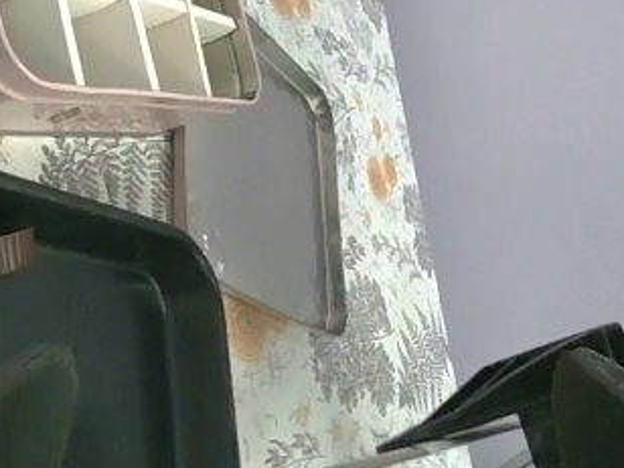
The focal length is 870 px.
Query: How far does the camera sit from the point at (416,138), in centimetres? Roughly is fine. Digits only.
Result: 91
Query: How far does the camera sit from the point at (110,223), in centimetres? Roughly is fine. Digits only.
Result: 37
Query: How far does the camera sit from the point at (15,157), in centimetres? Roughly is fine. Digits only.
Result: 35
